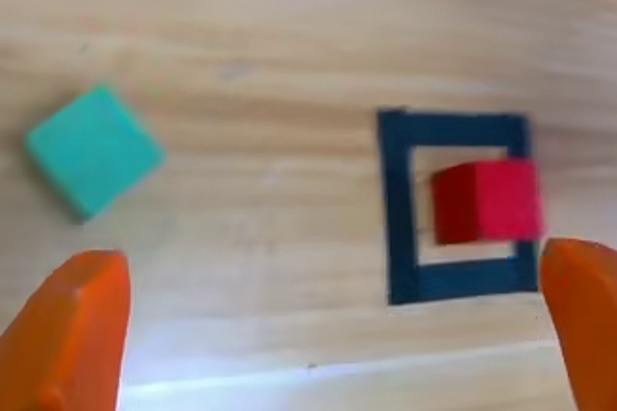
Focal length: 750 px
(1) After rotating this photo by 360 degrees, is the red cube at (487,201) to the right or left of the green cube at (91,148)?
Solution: right
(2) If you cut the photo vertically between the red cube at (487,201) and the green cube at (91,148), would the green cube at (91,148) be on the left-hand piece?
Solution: yes
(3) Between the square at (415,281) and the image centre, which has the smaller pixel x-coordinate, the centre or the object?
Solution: the centre
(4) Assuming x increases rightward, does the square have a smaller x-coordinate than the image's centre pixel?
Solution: no
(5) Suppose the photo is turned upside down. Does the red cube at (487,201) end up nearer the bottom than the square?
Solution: yes
